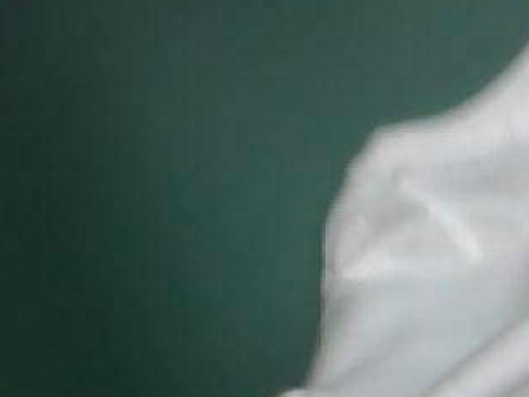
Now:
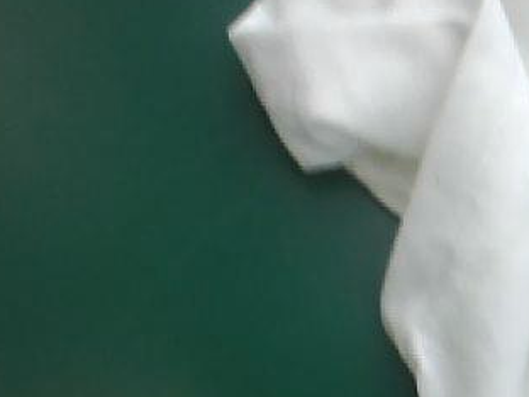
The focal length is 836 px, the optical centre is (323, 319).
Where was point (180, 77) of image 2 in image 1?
out of view
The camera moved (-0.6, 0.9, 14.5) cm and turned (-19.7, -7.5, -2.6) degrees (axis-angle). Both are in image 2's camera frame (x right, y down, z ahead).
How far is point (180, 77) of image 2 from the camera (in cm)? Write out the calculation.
In image 1: out of view, so can't triangulate
Depth ≈ 24.8 cm
